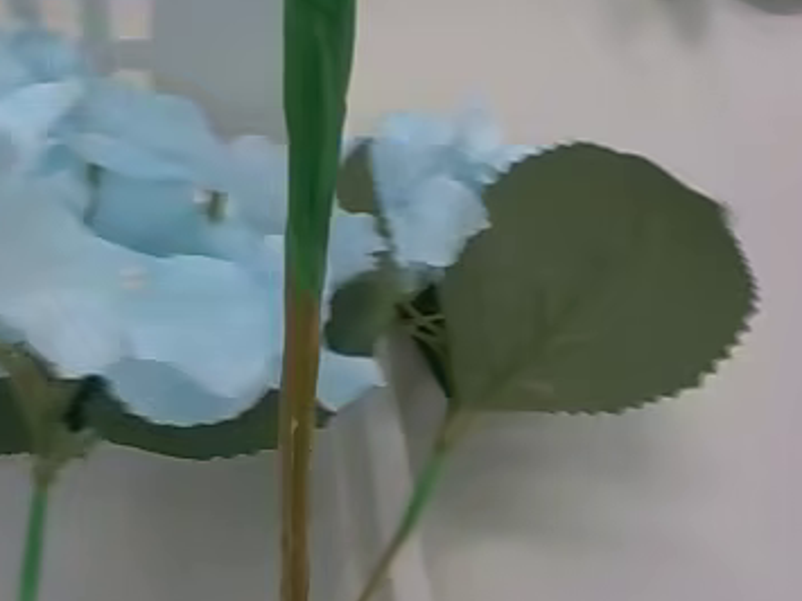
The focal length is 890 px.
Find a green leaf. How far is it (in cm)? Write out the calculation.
Pixel: (577, 276)
Opposite edges: (446, 279), (751, 279)
Size in the image = 751 − 446 = 305 px
True size ≈ 8.8 cm
Distance = focal length × true size / size in the image = 890 × 8.8 / 305 = 25.7 cm
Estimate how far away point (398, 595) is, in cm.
29.6
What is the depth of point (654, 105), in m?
0.443
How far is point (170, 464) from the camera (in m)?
0.325
